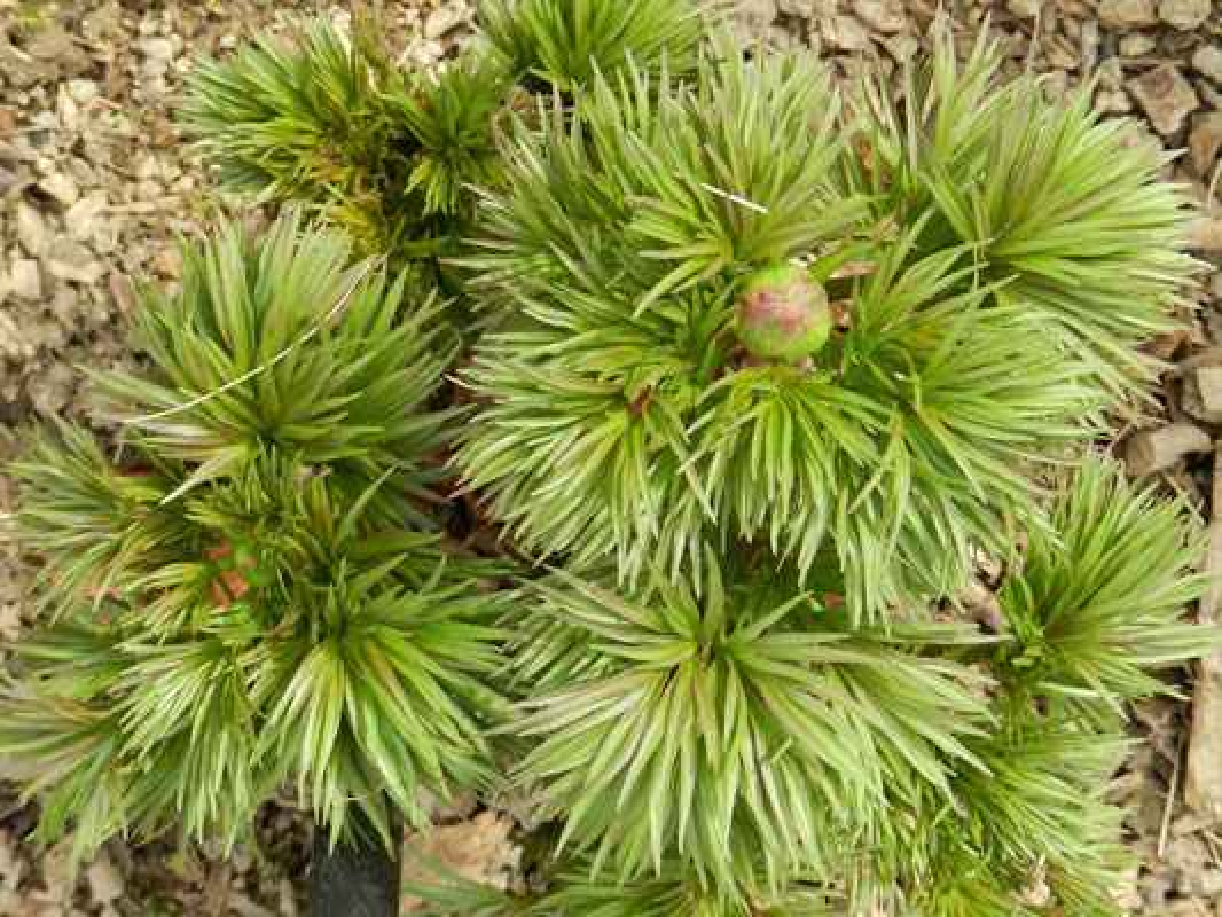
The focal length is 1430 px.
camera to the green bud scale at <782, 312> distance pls Roughly 396 mm from the viewpoint.
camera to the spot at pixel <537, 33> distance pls Roughly 524 mm from the viewpoint.
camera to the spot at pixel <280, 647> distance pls Roughly 471 mm from the viewpoint.
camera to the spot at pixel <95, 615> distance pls Roughly 506 mm from the viewpoint.
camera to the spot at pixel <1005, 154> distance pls Roughly 433 mm from the viewpoint.
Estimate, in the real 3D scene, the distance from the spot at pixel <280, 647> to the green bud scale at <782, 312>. roughly 201 mm
